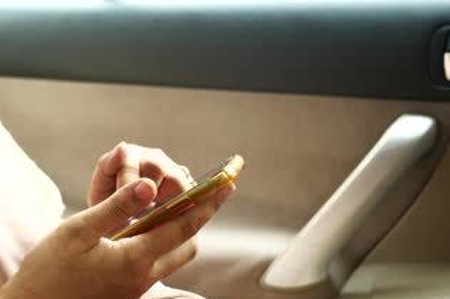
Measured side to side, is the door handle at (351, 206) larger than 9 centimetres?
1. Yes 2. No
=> 2. No
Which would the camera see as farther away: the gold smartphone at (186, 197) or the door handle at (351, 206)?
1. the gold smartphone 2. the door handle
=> 2. the door handle
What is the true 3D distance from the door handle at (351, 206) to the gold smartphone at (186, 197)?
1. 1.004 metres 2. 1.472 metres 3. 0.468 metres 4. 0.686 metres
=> 3. 0.468 metres
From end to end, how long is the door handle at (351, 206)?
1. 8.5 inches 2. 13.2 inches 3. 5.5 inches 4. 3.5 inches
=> 1. 8.5 inches
